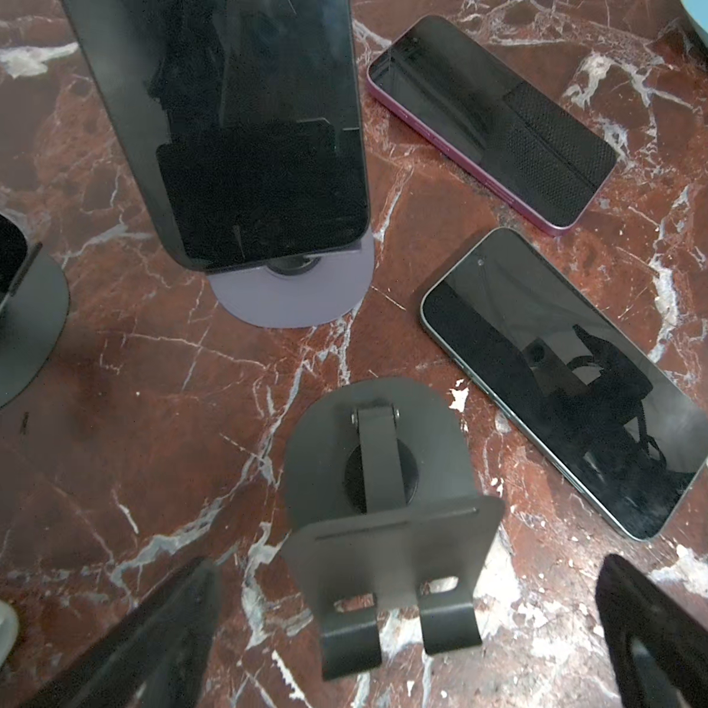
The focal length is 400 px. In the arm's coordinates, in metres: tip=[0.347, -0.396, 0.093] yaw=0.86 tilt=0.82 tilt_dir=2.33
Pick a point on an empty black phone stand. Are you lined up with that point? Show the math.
Empty black phone stand: at (383, 484)
Going straight down, the gripper lands at: (389, 545)
Gap right in the image ~ -0.003 m
Gap up in the image ~ 0.022 m
Image right, in the arm's axes = (cos(yaw), sin(yaw)) = (cos(0.86), sin(0.86)) = (0.652, 0.758)
Image up, in the arm's axes = (-sin(yaw), cos(yaw)) = (-0.758, 0.652)
Move = gap right * image right + gap up * image up = -0.003 * (0.652, 0.758) + 0.022 * (-0.758, 0.652) = (-0.019, 0.012) m
New position = tip + move = (0.347, -0.396) + (-0.019, 0.012) = (0.328, -0.384) m
Length of the move = sqrt((-0.019)**2 + 0.012**2) = 0.022 m
Lined up (within 0.02 m)? 0.022 >= 0.02, so no
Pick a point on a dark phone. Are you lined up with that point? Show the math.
Dark phone: at (568, 379)
Going straight down, the gripper lands at: (389, 545)
Gap right in the image ~ 0.086 m
Gap up in the image ~ 0.069 m
Image right, in the arm's axes = (cos(yaw), sin(yaw)) = (cos(0.86), sin(0.86)) = (0.652, 0.758)
Image up, in the arm's axes = (-sin(yaw), cos(yaw)) = (-0.758, 0.652)
Move = gap right * image right + gap up * image up = 0.086 * (0.652, 0.758) + 0.069 * (-0.758, 0.652) = (0.004, 0.110) m
New position = tip + move = (0.347, -0.396) + (0.004, 0.110) = (0.351, -0.286) m
Length of the move = sqrt(0.004**2 + 0.110**2) = 0.110 m
Lined up (within 0.02 m)? 0.110 >= 0.02, so no
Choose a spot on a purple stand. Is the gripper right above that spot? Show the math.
Purple stand: at (292, 300)
Going straight down, the gripper lands at: (389, 545)
Gap right in the image ~ -0.049 m
Gap up in the image ~ 0.104 m
Image right, in the arm's axes = (cos(yaw), sin(yaw)) = (cos(0.86), sin(0.86)) = (0.652, 0.758)
Image up, in the arm's axes = (-sin(yaw), cos(yaw)) = (-0.758, 0.652)
Move = gap right * image right + gap up * image up = -0.049 * (0.652, 0.758) + 0.104 * (-0.758, 0.652) = (-0.111, 0.031) m
New position = tip + move = (0.347, -0.396) + (-0.111, 0.031) = (0.236, -0.365) m
Length of the move = sqrt((-0.111)**2 + 0.031**2) = 0.115 m
Lined up (within 0.02 m)? 0.115 >= 0.02, so no
